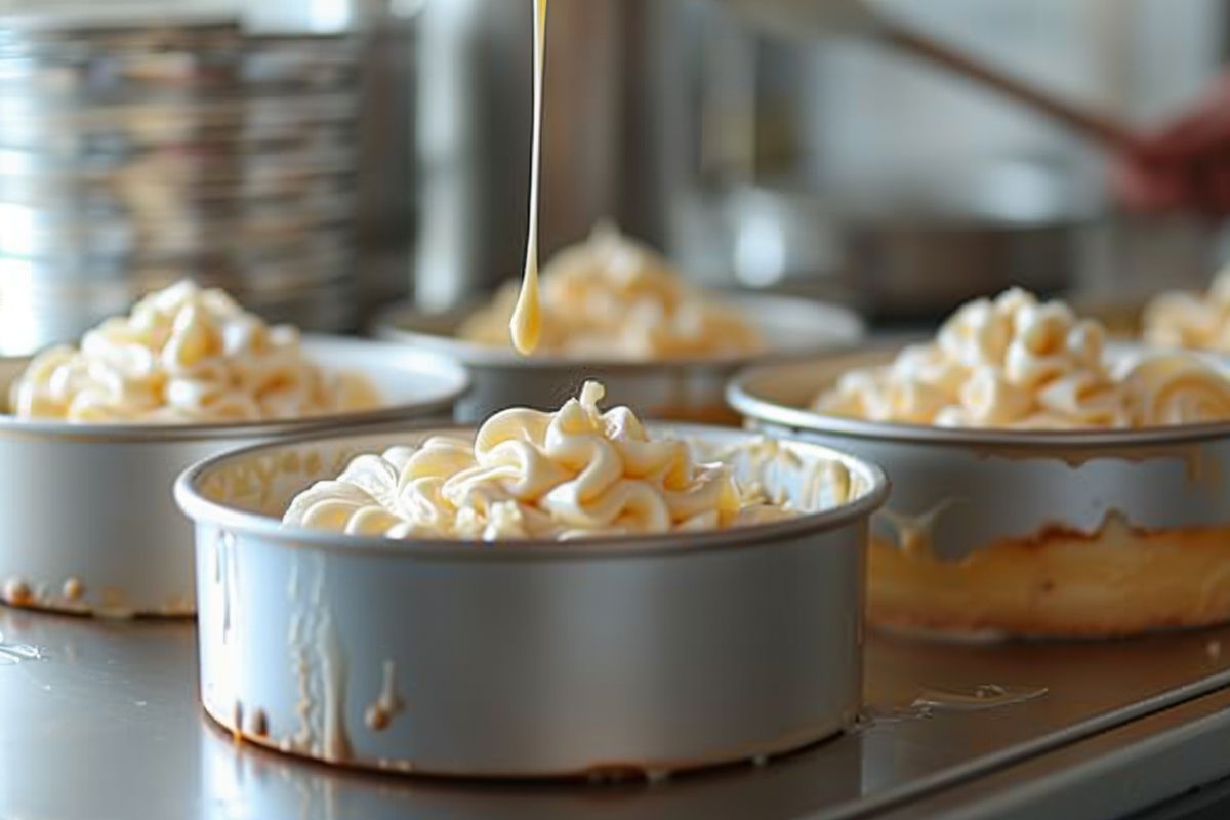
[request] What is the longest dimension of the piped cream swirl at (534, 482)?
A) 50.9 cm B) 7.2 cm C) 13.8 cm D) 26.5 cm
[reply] C
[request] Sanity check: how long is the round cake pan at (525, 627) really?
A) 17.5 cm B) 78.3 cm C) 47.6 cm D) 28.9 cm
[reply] A
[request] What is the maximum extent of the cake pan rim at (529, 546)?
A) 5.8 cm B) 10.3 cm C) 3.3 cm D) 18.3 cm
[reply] D
